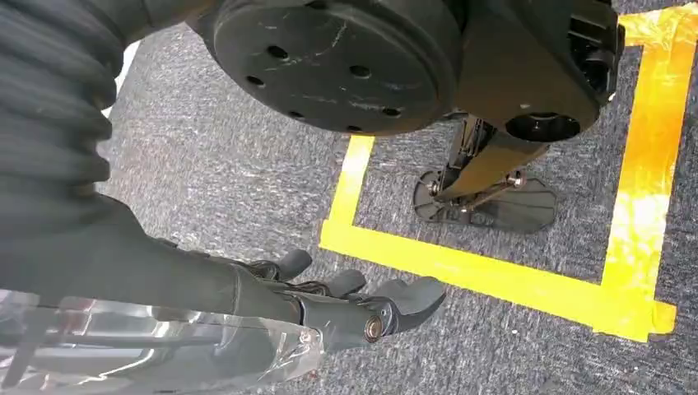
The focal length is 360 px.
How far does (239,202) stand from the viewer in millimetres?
1133

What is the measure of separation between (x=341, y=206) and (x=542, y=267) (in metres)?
0.481

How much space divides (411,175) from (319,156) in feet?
1.061

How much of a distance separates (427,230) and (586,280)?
0.297 m

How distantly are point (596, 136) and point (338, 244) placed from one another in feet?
1.910

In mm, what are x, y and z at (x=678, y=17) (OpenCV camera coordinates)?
(618, -343, 666)

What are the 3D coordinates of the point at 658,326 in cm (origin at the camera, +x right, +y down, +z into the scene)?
(47.7, 19.5, 54.5)

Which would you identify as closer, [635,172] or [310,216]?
[635,172]

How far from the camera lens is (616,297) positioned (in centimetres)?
57.9

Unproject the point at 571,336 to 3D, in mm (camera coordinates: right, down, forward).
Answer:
(370, 227, 588)

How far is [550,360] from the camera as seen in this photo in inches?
23.30

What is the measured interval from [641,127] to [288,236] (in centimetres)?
82.3

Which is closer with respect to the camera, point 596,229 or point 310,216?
point 596,229

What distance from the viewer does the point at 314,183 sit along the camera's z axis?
1022mm

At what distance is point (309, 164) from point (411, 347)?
0.582 meters

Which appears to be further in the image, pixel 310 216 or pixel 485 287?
pixel 310 216

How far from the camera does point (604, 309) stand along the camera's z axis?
22.89 inches

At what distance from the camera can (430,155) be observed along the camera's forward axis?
821 millimetres

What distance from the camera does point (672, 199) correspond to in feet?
1.923

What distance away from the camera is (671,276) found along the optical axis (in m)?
0.556

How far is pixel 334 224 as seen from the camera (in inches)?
35.92
